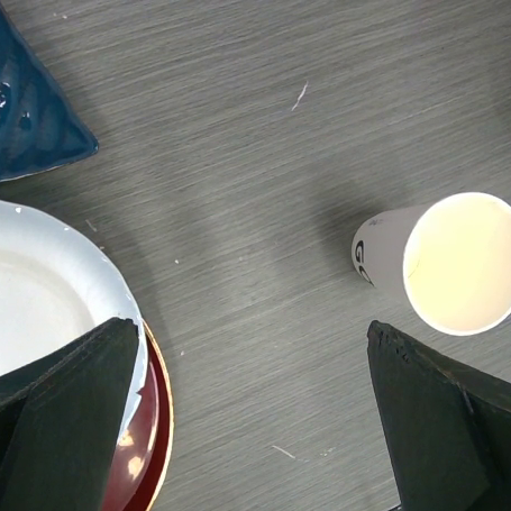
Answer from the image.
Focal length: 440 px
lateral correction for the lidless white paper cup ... right
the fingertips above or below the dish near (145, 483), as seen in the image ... above
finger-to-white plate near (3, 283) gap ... 23.3 cm
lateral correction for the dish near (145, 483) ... left
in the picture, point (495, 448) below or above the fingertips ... below
